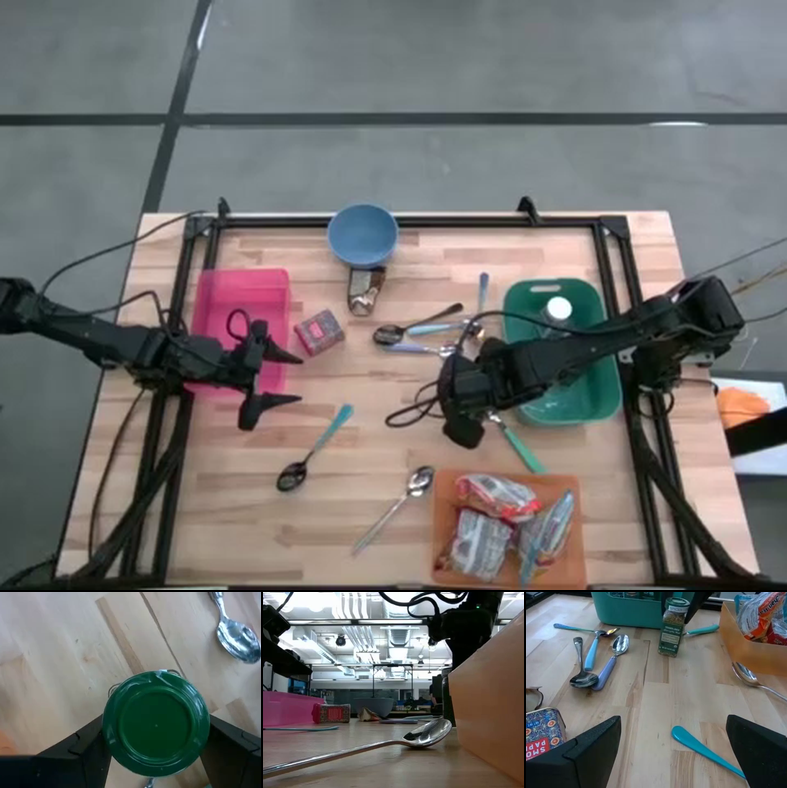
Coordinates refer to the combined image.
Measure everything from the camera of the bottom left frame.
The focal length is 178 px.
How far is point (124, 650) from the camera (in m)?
0.18
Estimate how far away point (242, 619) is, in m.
0.18
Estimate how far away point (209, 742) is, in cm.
8.6
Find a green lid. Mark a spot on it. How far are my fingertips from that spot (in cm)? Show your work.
Where the fingertips would meet: at (157, 719), depth: about 10.9 cm
Green lid: at (156, 721), depth: about 7.3 cm
Forward = object depth - fingertip depth = 7.3 - 10.9 = -3.6 cm
Right of the fingertips: about -0.4 cm
Down from the fingertips: about -0.5 cm
Straight-line distance = sqrt(forward^2 + right^2 + down^2) = sqrt((-3.6)^2 + (-0.4)^2 + (-0.5)^2) = 3.7 cm
